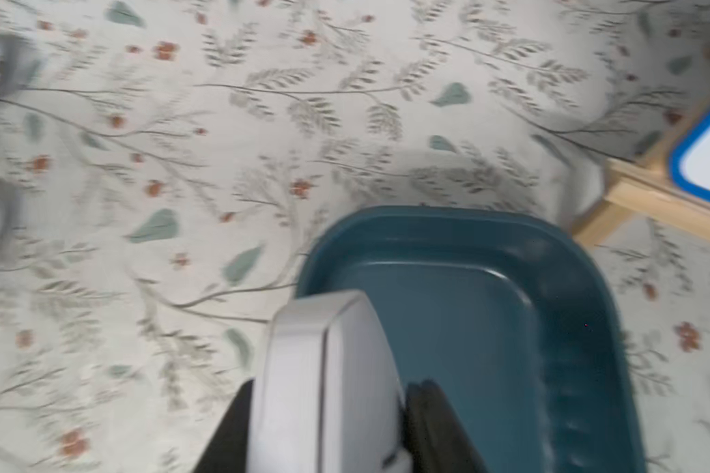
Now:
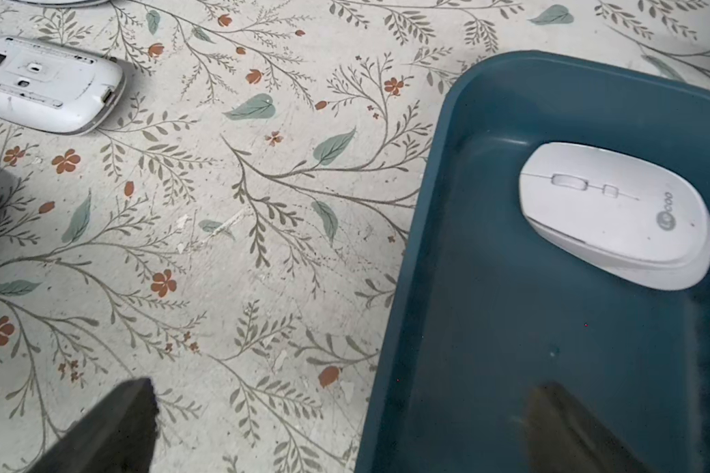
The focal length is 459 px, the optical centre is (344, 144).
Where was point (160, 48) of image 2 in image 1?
[46, 161]
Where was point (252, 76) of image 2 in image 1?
[152, 189]
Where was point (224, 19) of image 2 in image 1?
[116, 119]
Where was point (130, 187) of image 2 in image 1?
[24, 337]
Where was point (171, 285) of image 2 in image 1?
[82, 445]
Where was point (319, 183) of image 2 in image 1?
[231, 307]
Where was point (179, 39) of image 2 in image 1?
[66, 149]
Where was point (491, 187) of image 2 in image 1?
[398, 296]
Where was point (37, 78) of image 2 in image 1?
out of view
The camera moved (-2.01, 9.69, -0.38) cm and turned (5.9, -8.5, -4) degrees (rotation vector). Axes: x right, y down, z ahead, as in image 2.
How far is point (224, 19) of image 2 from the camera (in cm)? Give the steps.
Match in image 1: (116, 119)
Lens distortion: small, but non-square pixels can throw off triangulation
Depth ≈ 34.7 cm
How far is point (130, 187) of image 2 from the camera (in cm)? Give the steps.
Match in image 1: (24, 337)
Lens distortion: small, but non-square pixels can throw off triangulation
Depth ≈ 28.5 cm
